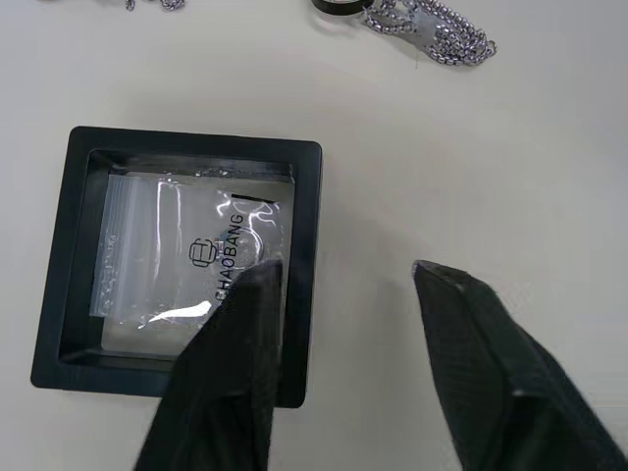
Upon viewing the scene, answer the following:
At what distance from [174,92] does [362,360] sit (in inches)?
3.96

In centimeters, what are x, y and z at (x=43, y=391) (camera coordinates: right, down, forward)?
(-7.7, 4.4, 10.8)

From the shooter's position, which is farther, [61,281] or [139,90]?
[139,90]

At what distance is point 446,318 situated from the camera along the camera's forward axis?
0.078 m

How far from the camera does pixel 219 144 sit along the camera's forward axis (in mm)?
103

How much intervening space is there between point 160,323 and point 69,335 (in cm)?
2.2

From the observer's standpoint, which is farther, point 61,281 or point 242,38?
point 242,38

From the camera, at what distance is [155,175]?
112mm

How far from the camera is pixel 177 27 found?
127 mm

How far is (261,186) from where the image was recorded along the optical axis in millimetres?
112

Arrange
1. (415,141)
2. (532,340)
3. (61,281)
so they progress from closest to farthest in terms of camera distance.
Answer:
(532,340)
(61,281)
(415,141)

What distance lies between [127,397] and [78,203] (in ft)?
0.181

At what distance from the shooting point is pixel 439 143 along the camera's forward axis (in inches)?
4.76

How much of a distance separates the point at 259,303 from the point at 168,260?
2.06 inches

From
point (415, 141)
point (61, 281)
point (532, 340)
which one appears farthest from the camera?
point (415, 141)

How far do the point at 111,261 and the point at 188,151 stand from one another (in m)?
0.039

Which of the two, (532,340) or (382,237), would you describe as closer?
(532,340)

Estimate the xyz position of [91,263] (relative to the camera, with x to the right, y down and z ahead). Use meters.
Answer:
(-0.060, 0.008, 0.104)

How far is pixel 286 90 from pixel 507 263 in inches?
3.41

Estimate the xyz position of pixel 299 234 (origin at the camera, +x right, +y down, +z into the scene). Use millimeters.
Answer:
(-4, 0, 100)

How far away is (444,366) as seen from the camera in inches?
3.09

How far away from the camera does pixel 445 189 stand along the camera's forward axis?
11.8 centimetres

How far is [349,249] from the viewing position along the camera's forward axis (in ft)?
0.378
